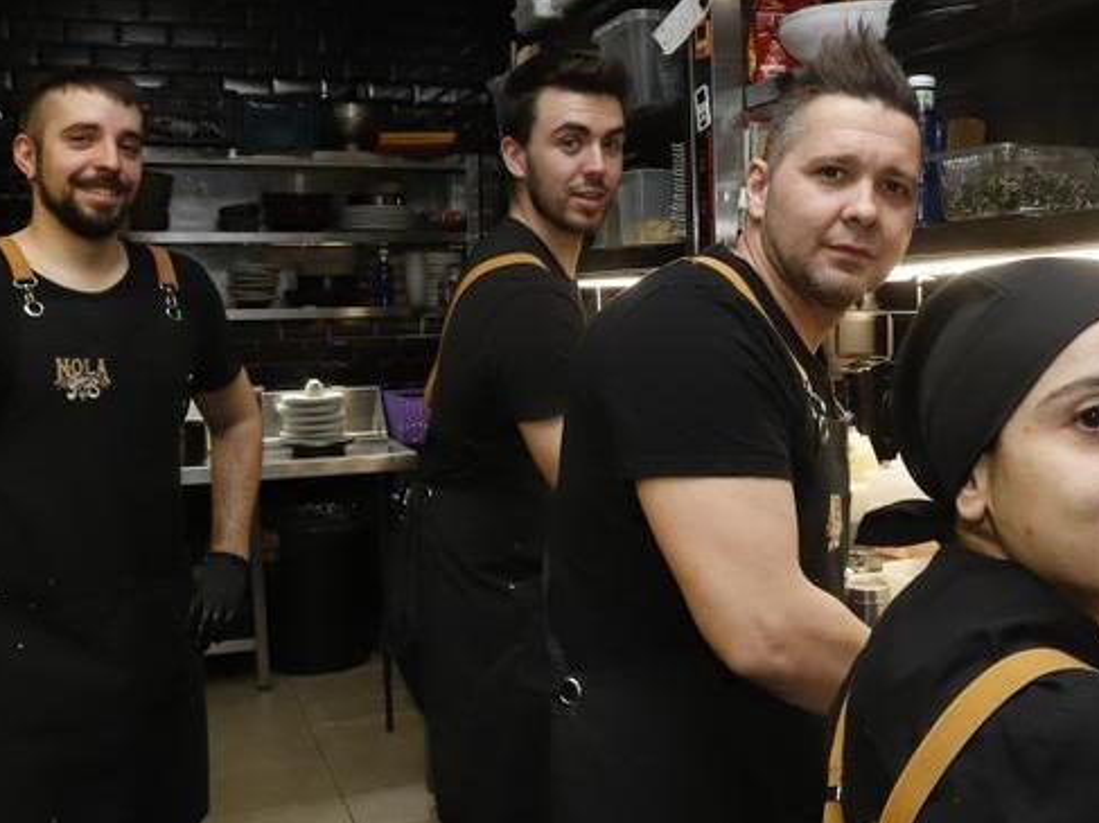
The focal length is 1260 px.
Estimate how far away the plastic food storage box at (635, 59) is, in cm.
389.8
